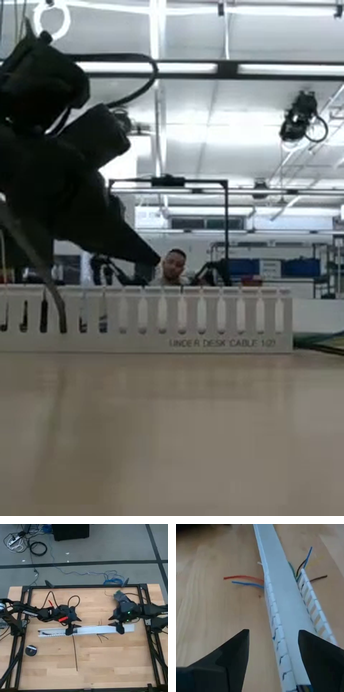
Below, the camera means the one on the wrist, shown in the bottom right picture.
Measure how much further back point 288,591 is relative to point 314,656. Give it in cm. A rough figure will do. 11
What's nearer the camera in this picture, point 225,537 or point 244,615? point 244,615
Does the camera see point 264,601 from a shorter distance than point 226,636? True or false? false
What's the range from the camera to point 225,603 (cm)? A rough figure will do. 22
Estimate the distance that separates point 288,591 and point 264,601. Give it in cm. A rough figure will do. 5
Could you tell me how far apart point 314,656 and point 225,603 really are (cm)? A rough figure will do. 16
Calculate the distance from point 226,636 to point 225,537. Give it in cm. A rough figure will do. 23
